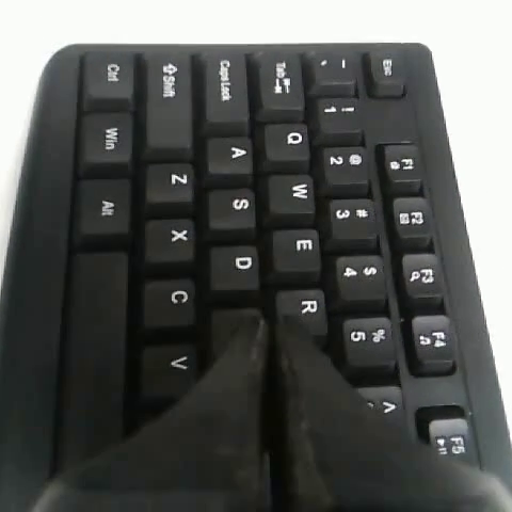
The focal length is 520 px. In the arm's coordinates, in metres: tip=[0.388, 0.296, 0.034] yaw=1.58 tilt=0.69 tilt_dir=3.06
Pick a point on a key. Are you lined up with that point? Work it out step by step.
Key: at (169, 141)
Spot straight below the gripper: (259, 387)
Error right in the image ≈ -0.030 m
Error up in the image ≈ 0.075 m
Image right, in the arm's axes = (cos(yaw), sin(yaw)) = (cos(1.58), sin(1.58)) = (-0.009, 1.000)
Image up, in the arm's axes = (-sin(yaw), cos(yaw)) = (-1.000, -0.009)
Move = error right × image right + error up × image up = -0.030 × (-0.009, 1.000) + 0.075 × (-1.000, -0.009) = (-0.075, -0.031) m
New position = tip + move = (0.388, 0.296) + (-0.075, -0.031) = (0.313, 0.265) m
Length of the move = √((-0.075)² + (-0.031)²) = 0.081 m
Lined up (within 0.02 m)? 0.081 ≥ 0.02, so no
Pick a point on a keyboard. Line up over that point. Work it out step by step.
Keyboard: at (204, 184)
Spot straight below the gripper: (259, 387)
Error right in the image ≈ -0.018 m
Error up in the image ≈ 0.062 m
Image right, in the arm's axes = (cos(yaw), sin(yaw)) = (cos(1.58), sin(1.58)) = (-0.009, 1.000)
Image up, in the arm's axes = (-sin(yaw), cos(yaw)) = (-1.000, -0.009)
Move = error right × image right + error up × image up = -0.018 × (-0.009, 1.000) + 0.062 × (-1.000, -0.009) = (-0.062, -0.019) m
New position = tip + move = (0.388, 0.296) + (-0.062, -0.019) = (0.326, 0.277) m
Length of the move = √((-0.062)² + (-0.019)²) = 0.065 m
Already lined up (within 0.02 m)? 0.065 ≥ 0.02, so no
